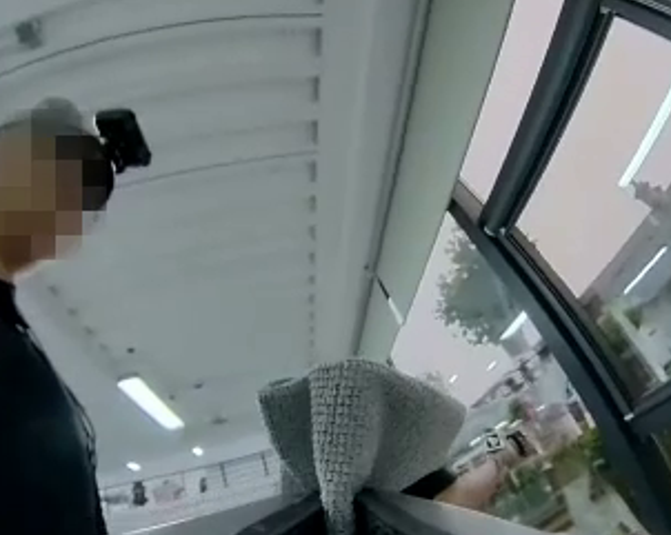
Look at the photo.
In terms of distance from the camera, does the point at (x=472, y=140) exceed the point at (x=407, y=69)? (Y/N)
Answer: N.
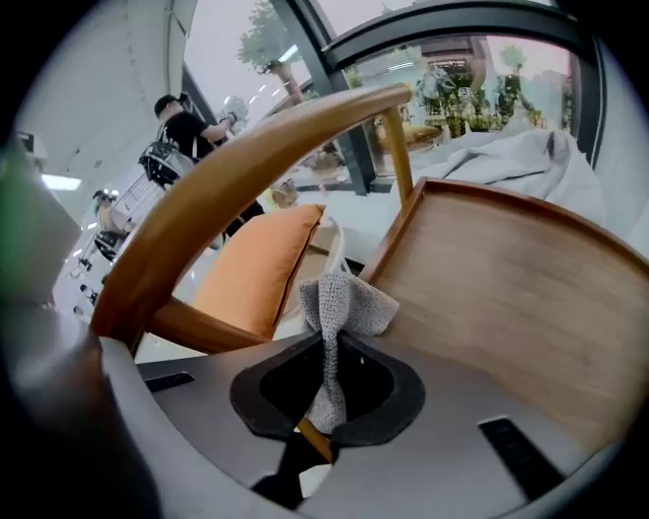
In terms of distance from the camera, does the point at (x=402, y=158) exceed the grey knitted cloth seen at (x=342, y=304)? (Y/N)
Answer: Y.
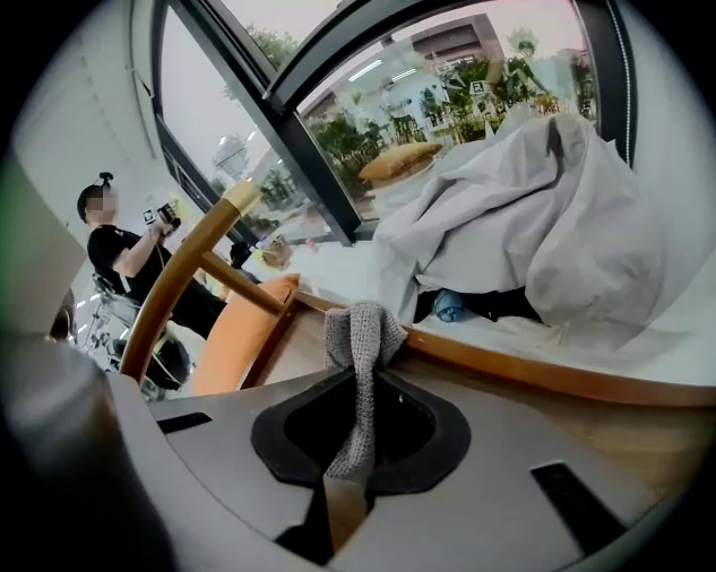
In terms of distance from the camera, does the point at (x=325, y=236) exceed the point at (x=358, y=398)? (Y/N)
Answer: Y.
